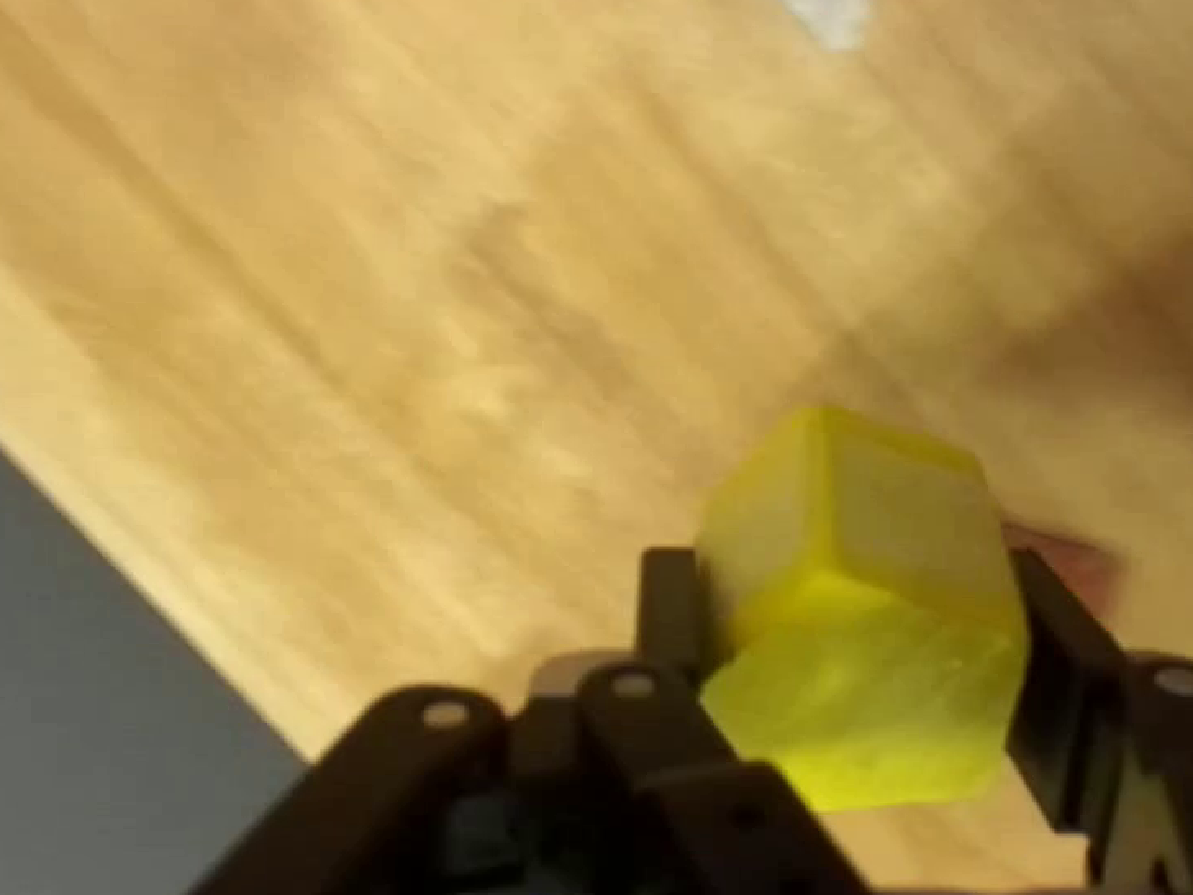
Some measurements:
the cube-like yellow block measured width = 3.7 cm.
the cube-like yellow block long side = 5.6 cm.
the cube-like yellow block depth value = 14.0 cm.
